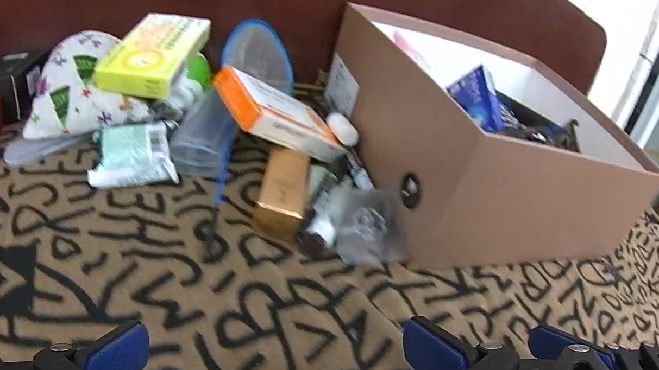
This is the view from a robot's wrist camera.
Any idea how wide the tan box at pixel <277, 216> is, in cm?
The breadth of the tan box at pixel <277, 216> is about 3.2 centimeters.

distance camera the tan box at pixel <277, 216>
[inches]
The distance from the camera to the tan box at pixel <277, 216> is 10.5 inches.

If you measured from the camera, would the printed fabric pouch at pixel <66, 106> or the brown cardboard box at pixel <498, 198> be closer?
In this photo, of the printed fabric pouch at pixel <66, 106> and the brown cardboard box at pixel <498, 198>, the one closer to the camera is the brown cardboard box.

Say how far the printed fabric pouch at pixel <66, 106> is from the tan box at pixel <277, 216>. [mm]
A straight line from the printed fabric pouch at pixel <66, 106> to the tan box at pixel <277, 216> would be 200 millimeters long.

